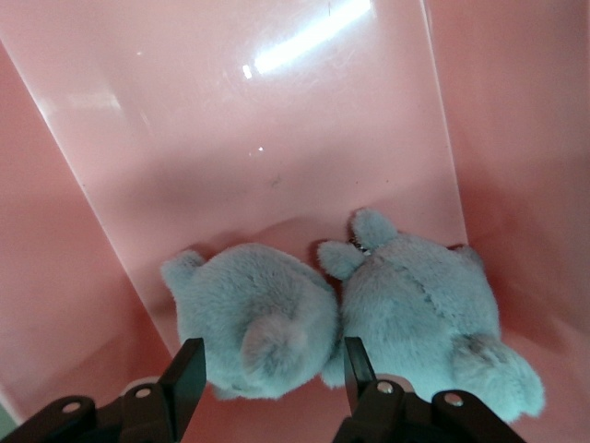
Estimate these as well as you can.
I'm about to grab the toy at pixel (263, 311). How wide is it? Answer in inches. Probably around 3.3 inches.
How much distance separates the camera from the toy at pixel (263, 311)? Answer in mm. Looks like 177 millimetres.
